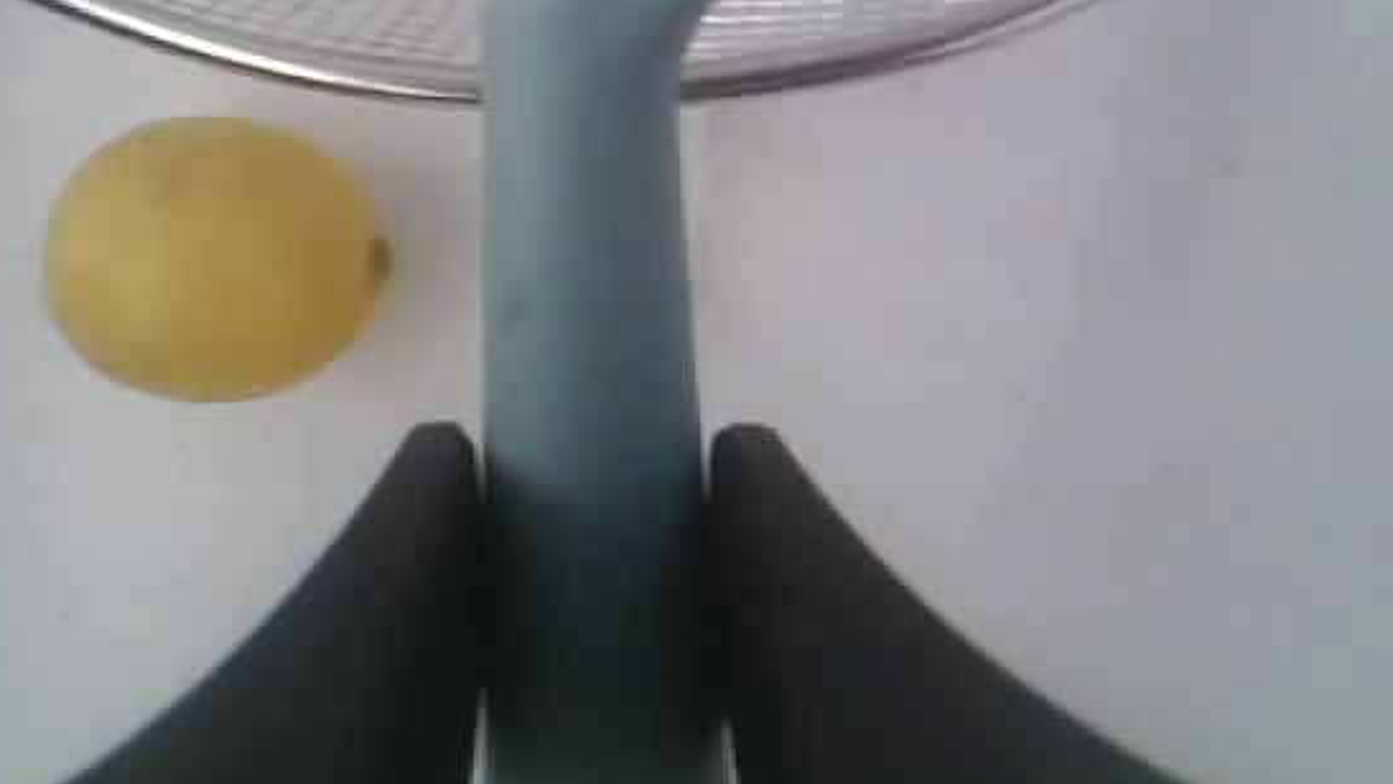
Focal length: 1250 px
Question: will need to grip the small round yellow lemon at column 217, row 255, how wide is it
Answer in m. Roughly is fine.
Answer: approx. 0.07m

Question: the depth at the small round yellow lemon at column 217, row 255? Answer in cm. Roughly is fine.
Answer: approx. 23cm

